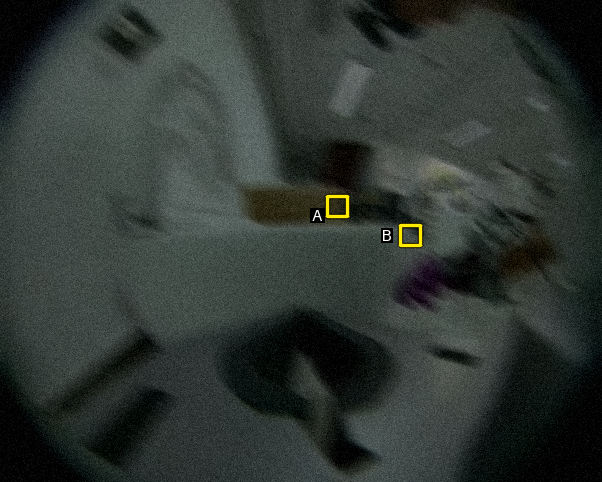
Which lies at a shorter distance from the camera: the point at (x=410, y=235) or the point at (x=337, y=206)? the point at (x=337, y=206)
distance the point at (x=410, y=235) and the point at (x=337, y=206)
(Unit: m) 3.01 m
